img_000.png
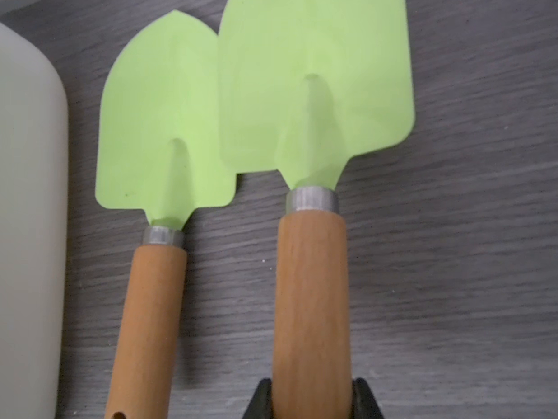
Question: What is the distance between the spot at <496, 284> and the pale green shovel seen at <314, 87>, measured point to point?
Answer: The estimated distance from the pale green shovel seen at <314, 87> to the spot at <496, 284> is 9.8 centimeters.

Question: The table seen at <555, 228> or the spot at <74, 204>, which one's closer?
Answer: In this photo, of the spot at <74, 204> and the table seen at <555, 228>, the one closer to the camera is the table seen at <555, 228>.

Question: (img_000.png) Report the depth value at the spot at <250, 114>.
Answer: In camera coordinates, the spot at <250, 114> has a depth of 11.5 centimeters.

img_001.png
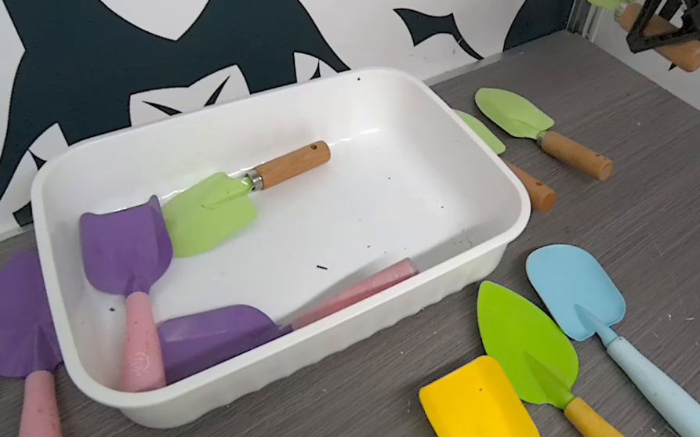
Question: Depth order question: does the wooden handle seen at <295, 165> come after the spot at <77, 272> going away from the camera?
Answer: Yep.

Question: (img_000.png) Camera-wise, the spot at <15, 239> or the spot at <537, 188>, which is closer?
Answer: Comparing the spot at <15, 239> and the spot at <537, 188>, the smaller distance from the camera belongs to the spot at <537, 188>.

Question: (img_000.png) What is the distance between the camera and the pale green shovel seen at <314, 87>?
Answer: The distance from the camera to the pale green shovel seen at <314, 87> is 10.5 centimeters.

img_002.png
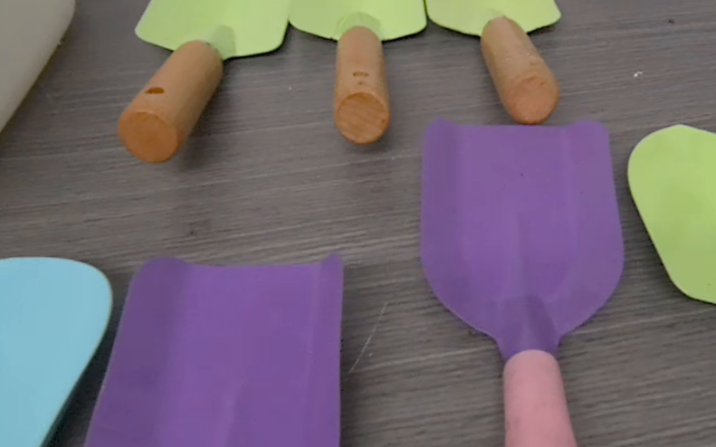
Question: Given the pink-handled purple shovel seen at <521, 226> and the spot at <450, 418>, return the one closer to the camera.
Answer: From the camera's viewpoint, the closer of the pink-handled purple shovel seen at <521, 226> and the spot at <450, 418> is the spot at <450, 418>.

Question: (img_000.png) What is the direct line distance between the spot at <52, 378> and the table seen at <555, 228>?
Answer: In the real scene, the spot at <52, 378> and the table seen at <555, 228> are separated by 23.9 centimeters, point to point.

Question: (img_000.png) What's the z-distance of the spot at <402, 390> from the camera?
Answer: From where the picture was taken, the spot at <402, 390> is about 11.6 centimeters away.

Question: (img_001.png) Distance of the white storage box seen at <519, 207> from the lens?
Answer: From the look of it, the white storage box seen at <519, 207> is 42.0 centimeters from the camera.

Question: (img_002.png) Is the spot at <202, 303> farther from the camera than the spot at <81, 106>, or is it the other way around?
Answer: Of the two, the spot at <202, 303> and the spot at <81, 106>, the farther is the spot at <81, 106>.

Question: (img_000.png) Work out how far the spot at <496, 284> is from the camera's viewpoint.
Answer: The spot at <496, 284> has a depth from the camera of 10.8 centimeters.

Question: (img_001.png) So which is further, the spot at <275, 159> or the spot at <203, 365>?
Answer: Given the spot at <275, 159> and the spot at <203, 365>, the farther one from the lens is the spot at <275, 159>.

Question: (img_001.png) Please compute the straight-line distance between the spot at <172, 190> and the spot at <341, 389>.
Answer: The straight-line distance between the spot at <172, 190> and the spot at <341, 389> is 24.0 centimeters.

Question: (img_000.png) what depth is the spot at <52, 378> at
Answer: The distance from the camera to the spot at <52, 378> is 16.6 centimeters.

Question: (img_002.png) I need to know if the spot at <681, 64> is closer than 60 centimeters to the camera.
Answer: Yep.

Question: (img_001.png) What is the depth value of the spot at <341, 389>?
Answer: Relative to the camera, the spot at <341, 389> sits at a depth of 38.9 centimeters.

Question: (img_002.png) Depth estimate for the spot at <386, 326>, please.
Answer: The picture puts the spot at <386, 326> at a depth of 20.6 centimeters.

